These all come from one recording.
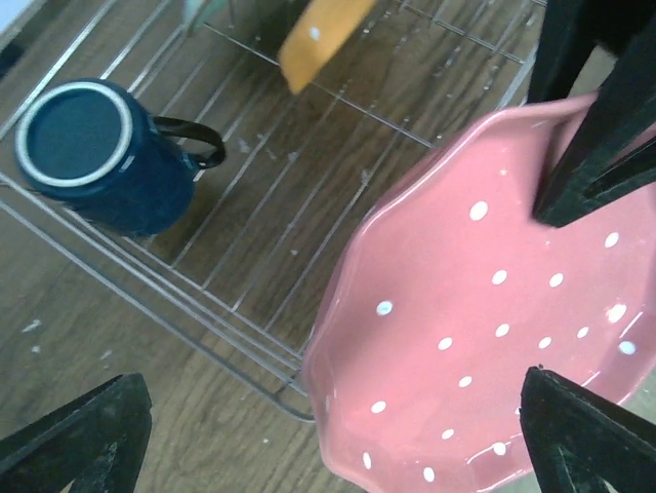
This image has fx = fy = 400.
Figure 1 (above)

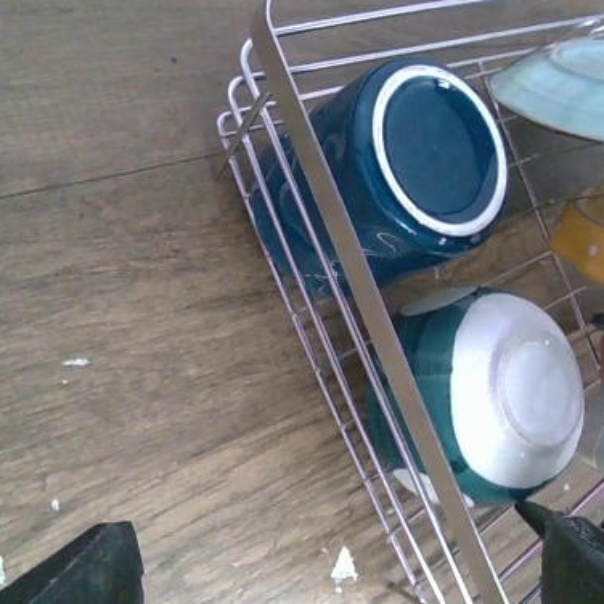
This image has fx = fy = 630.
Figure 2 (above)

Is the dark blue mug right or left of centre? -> Right
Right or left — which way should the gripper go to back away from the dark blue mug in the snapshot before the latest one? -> Right
